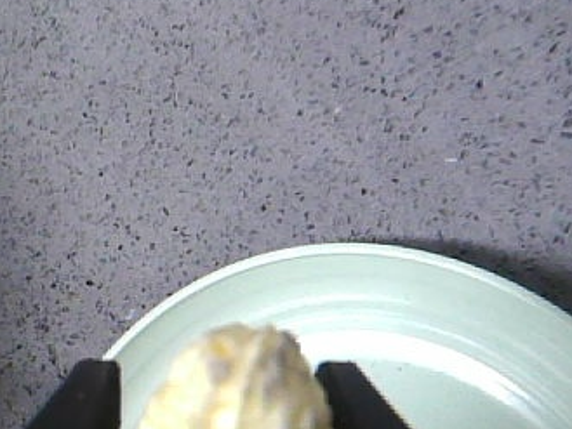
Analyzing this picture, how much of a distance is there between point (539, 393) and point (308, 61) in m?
0.14

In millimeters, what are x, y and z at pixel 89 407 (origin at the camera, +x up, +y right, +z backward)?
(-22, -23, -98)

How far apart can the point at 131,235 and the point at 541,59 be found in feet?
0.50

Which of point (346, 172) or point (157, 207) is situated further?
point (157, 207)

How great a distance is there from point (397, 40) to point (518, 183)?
0.07 m

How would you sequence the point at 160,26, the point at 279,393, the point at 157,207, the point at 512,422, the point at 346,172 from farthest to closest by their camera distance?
1. the point at 160,26
2. the point at 157,207
3. the point at 346,172
4. the point at 512,422
5. the point at 279,393

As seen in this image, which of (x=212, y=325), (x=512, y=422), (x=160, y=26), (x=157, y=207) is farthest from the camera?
(x=160, y=26)

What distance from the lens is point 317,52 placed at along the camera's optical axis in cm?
30.7

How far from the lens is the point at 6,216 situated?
337 mm

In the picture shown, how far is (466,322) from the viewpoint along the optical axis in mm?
239

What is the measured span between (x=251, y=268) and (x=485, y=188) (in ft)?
0.25

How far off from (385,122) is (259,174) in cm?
4.6

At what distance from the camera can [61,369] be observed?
306 millimetres

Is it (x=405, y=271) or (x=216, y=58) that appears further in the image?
(x=216, y=58)

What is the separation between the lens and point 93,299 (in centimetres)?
31.0

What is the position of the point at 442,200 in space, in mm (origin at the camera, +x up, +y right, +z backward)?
(4, 48, -272)

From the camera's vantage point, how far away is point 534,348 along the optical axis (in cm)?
22.9

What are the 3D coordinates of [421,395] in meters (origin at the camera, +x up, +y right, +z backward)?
(-0.051, 0.038, -0.248)

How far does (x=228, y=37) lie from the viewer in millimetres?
324

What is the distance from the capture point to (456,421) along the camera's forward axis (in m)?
0.24

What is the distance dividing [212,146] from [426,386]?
0.385ft

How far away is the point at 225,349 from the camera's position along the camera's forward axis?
9.8cm
